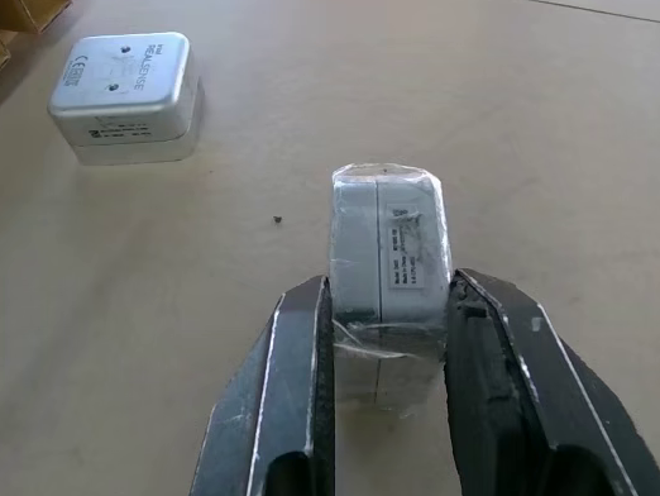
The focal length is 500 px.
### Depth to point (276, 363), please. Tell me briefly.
From where the picture was taken, point (276, 363) is about 0.068 m away.

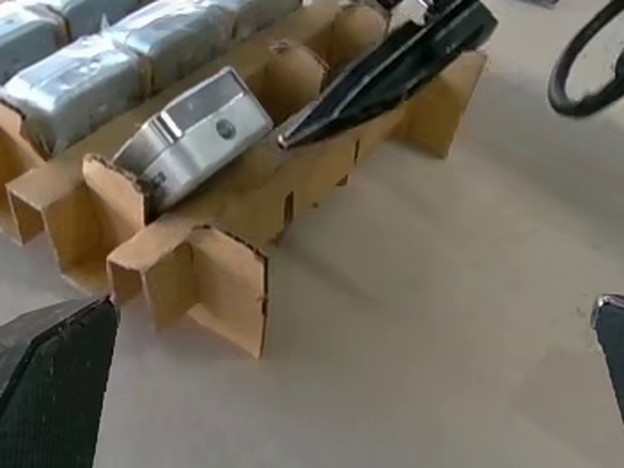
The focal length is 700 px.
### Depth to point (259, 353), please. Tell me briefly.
From where the picture was taken, point (259, 353) is about 0.219 m away.

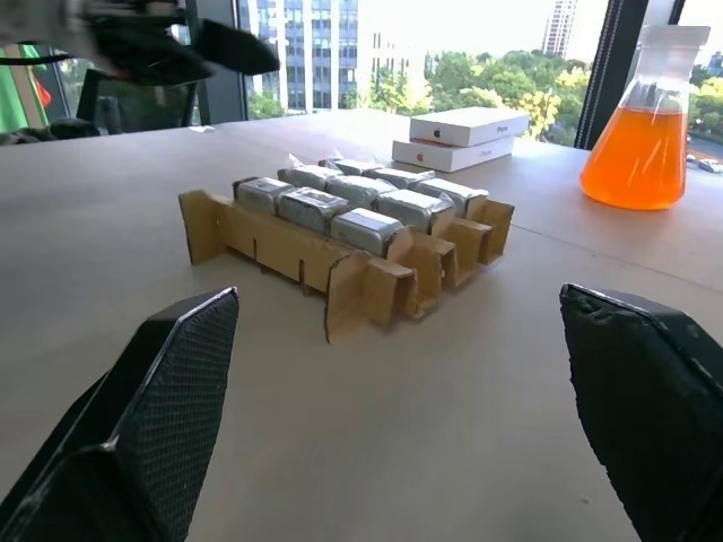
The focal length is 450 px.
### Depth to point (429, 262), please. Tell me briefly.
From where the picture was taken, point (429, 262) is about 0.259 m away.

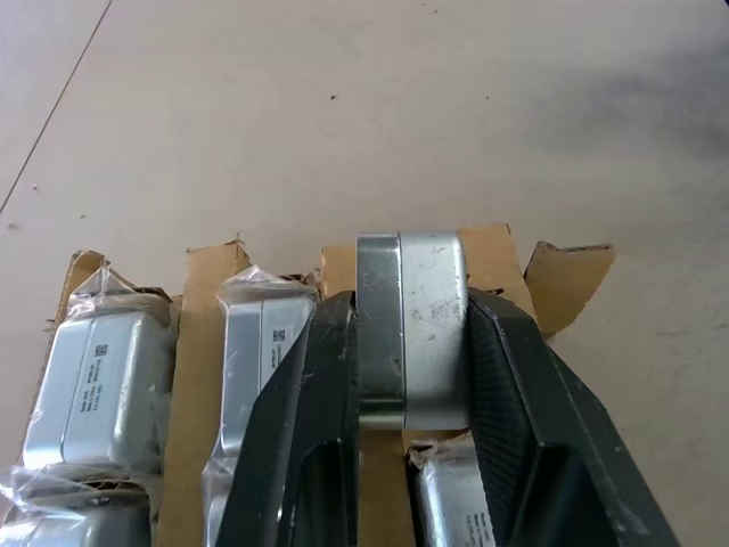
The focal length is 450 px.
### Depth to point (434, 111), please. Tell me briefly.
From where the picture was taken, point (434, 111) is about 0.229 m away.

